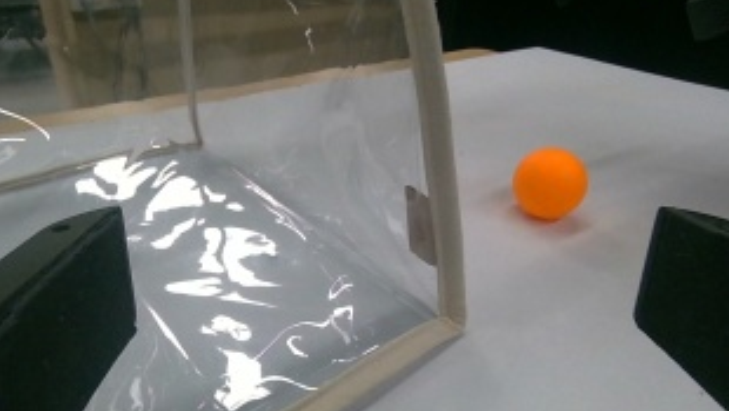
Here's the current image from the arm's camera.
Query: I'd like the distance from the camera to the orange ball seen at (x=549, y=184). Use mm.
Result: Approx. 285 mm
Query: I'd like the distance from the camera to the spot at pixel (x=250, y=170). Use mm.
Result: Approx. 340 mm
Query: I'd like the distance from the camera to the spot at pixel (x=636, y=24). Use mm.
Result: Approx. 980 mm
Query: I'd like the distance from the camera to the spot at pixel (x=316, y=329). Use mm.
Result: Approx. 215 mm
